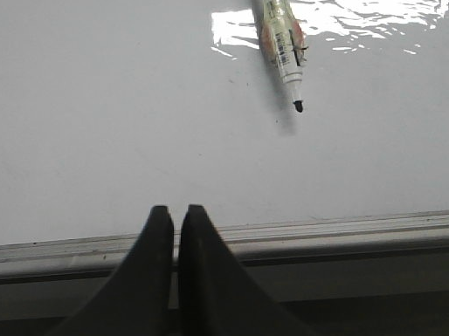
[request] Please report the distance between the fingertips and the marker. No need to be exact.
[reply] 22 cm
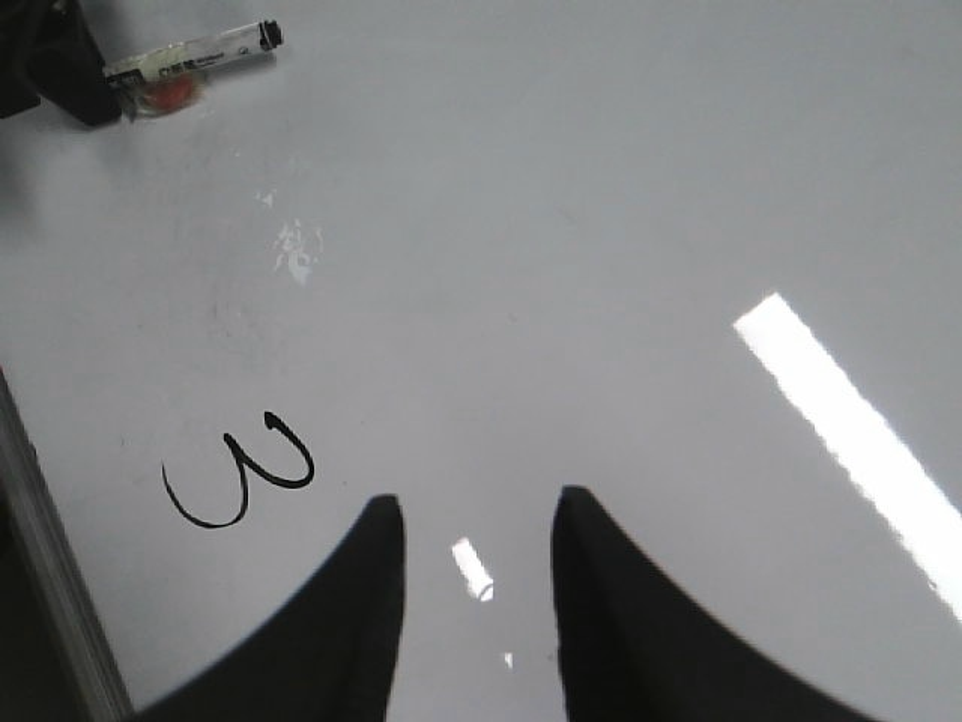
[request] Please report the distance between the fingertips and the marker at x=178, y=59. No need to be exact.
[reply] 39 cm
